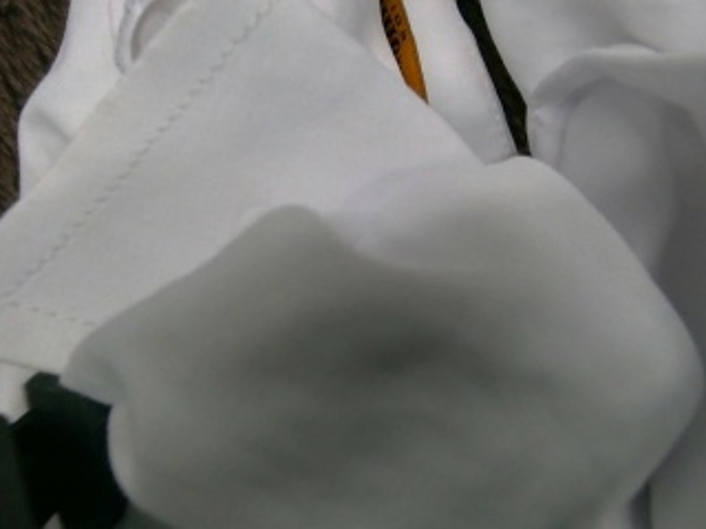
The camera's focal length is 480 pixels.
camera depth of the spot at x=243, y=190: 8.4cm.
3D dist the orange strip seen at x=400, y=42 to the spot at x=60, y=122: 6.6cm.
